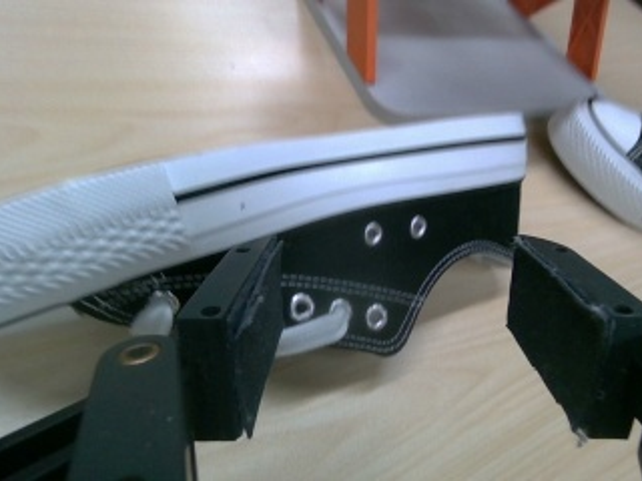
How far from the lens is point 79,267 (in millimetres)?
125

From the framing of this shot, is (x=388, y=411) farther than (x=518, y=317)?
Yes

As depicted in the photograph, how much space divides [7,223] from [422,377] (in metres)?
0.162

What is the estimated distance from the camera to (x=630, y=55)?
48.1 centimetres

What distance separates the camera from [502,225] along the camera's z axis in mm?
189

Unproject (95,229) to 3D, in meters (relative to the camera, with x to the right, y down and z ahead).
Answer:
(-0.062, -0.003, 0.124)

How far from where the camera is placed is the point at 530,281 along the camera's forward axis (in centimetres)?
8.8

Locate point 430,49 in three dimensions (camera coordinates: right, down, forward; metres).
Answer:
(0.091, -0.158, 0.351)

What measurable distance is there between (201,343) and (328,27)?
0.323 metres

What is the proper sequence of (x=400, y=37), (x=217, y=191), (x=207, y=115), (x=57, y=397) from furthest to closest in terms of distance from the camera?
1. (x=400, y=37)
2. (x=207, y=115)
3. (x=57, y=397)
4. (x=217, y=191)

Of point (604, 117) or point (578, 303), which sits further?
point (604, 117)

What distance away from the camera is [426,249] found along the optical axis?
173 mm

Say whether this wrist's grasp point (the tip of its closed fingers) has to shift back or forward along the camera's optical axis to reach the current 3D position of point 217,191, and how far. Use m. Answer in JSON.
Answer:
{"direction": "forward", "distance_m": 0.023}

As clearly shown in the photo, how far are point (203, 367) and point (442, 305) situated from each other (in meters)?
0.168

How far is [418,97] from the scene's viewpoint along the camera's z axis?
30.7 cm

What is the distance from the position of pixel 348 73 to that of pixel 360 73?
0.015 m

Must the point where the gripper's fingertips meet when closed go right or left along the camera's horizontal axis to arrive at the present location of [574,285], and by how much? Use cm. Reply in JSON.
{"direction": "right", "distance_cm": 2.6}

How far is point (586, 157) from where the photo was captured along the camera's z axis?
278mm

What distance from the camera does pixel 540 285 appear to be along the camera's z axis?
0.277ft

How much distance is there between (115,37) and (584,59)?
0.387m

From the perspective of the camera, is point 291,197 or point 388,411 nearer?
point 291,197

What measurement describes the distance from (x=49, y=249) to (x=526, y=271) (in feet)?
0.400

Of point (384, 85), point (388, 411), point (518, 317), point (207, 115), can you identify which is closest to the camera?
point (518, 317)

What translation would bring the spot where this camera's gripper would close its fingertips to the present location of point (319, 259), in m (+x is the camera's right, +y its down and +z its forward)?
(-0.019, 0.000, 0.043)

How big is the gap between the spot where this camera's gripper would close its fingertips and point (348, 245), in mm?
47

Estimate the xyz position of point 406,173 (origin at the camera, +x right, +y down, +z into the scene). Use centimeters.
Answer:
(3.2, -2.5, 16.0)

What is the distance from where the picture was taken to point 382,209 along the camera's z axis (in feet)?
0.524
